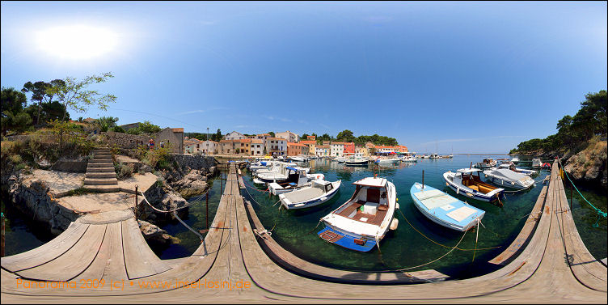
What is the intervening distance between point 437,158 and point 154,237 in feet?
295

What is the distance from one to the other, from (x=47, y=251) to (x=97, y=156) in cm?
885

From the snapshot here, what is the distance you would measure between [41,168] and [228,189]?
9.18m

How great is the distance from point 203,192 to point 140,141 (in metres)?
8.01

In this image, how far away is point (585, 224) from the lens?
833 cm

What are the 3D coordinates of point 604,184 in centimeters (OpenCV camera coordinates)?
(2496, 262, 1465)

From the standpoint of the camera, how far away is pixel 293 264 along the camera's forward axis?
202 inches

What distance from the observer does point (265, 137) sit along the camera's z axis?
57094 millimetres

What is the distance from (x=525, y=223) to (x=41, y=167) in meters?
23.8

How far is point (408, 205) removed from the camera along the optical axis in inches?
511

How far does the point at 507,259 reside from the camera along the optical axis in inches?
223

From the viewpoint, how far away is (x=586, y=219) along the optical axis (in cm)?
898

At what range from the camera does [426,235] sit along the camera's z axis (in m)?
8.34

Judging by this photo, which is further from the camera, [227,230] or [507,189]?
[507,189]

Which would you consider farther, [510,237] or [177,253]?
[510,237]

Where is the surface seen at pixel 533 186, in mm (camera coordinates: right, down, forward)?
(23529, 3486, 18094)

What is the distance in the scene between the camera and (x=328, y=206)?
12.9 metres

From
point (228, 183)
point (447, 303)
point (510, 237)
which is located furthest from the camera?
point (228, 183)

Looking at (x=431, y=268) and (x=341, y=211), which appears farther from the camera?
(x=341, y=211)

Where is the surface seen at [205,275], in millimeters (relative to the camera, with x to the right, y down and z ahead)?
(-2121, 2654, 3807)

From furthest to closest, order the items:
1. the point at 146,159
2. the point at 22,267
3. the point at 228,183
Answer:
the point at 228,183 → the point at 146,159 → the point at 22,267

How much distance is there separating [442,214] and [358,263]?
5.95 metres

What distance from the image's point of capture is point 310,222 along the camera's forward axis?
32.7 feet
